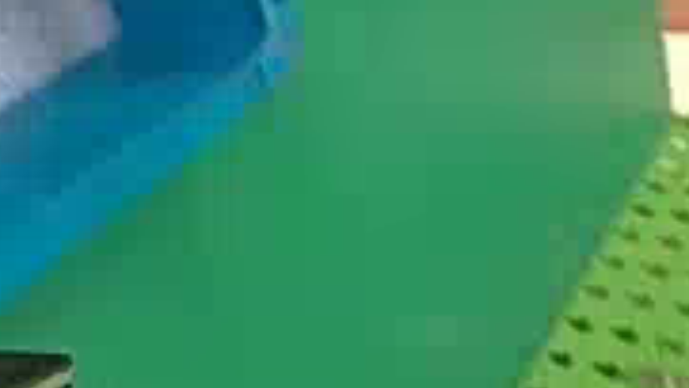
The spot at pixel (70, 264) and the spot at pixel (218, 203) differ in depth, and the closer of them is the spot at pixel (70, 264).
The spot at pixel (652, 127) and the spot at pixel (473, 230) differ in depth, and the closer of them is the spot at pixel (473, 230).
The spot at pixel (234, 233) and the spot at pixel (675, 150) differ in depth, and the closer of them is the spot at pixel (234, 233).
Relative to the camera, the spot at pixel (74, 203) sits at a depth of 30 centimetres.
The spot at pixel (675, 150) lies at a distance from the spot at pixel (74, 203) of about 92 centimetres.
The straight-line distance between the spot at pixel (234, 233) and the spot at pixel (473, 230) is 27 centimetres.
